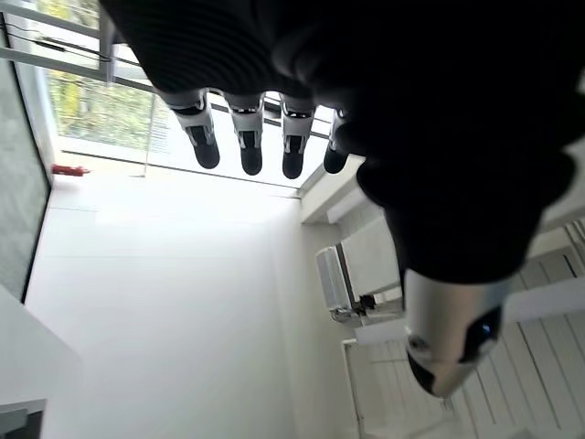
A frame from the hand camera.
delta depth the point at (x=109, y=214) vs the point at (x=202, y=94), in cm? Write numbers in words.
two hundred thirty-five centimetres

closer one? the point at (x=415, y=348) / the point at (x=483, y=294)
the point at (x=483, y=294)

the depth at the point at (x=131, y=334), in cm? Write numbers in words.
two hundred thirteen centimetres

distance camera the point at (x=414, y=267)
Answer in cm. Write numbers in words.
seven centimetres

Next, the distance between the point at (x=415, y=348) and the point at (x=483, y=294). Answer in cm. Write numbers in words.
three centimetres

